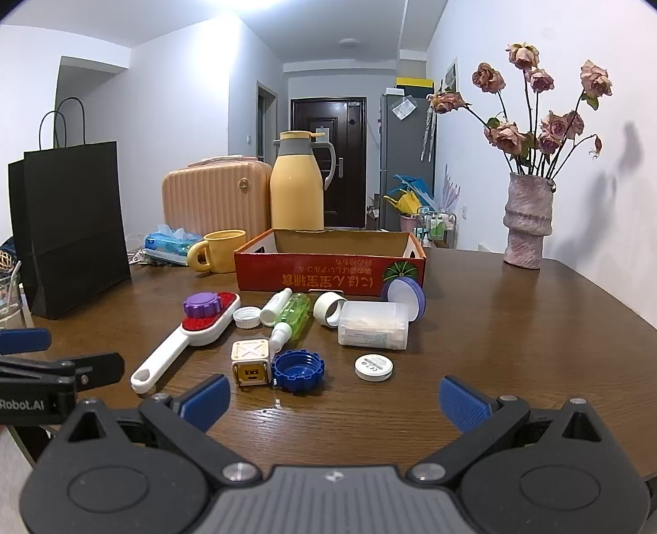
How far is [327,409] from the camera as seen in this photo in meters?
0.280

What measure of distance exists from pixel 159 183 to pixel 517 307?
3.463m

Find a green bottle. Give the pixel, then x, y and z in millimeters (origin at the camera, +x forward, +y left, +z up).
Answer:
(294,316), at (417, 45, -64)

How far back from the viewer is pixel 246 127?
325.6 cm

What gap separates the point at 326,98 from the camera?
4616 mm

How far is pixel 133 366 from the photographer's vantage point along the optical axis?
33.6 cm

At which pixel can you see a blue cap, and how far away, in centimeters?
(298, 370), 32.6 centimeters

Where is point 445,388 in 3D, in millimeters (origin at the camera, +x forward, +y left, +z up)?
(121, -49, -50)

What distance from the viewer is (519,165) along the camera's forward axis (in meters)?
0.661

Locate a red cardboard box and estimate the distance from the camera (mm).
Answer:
(331, 271), 535 mm

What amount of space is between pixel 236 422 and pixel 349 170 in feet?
16.188

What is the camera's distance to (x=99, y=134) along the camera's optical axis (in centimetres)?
293.5

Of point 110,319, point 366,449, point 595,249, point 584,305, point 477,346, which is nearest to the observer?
point 366,449

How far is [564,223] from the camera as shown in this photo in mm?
806

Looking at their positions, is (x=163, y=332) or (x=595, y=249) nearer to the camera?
(x=163, y=332)

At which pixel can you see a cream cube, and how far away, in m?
(249, 362), 0.303 m

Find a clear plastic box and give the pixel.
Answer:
[373, 326]

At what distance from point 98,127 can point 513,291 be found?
4335mm

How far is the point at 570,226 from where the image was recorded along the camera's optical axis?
77.1cm

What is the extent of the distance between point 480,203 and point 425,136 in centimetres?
162.7

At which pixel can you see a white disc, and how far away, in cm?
(374,368), 32.7 cm

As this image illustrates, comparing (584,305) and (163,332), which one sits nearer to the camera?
(163,332)

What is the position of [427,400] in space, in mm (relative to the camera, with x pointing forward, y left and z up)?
(288, -98, -130)
